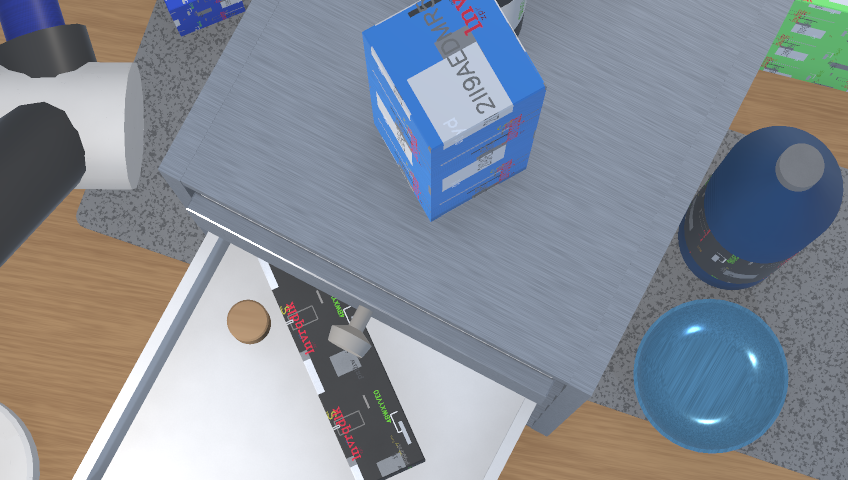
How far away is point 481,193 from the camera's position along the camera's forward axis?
117.0 cm

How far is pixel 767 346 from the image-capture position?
1.58 meters

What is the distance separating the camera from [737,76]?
3.878ft

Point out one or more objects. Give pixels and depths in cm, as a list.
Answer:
- cylinder (248, 321): 130.8 cm

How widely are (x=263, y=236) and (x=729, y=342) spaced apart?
544 mm

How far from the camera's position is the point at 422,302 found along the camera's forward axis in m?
1.16

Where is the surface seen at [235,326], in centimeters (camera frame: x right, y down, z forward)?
(-12.6, 5.8, 130.8)

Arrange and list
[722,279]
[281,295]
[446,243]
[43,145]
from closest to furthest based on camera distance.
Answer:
[446,243] → [281,295] → [43,145] → [722,279]

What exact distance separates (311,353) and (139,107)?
35.9cm

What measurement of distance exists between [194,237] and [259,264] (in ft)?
0.96

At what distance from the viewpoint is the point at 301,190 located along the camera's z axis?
3.848 feet

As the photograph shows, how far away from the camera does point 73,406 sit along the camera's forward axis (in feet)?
5.24

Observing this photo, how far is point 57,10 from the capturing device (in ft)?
5.01

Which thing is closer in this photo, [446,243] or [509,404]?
[446,243]

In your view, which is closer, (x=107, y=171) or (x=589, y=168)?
(x=589, y=168)

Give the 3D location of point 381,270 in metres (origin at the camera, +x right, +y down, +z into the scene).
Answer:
(-0.025, 0.018, 1.165)

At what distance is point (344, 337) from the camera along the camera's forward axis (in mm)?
1197

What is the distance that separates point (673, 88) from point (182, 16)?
0.54m
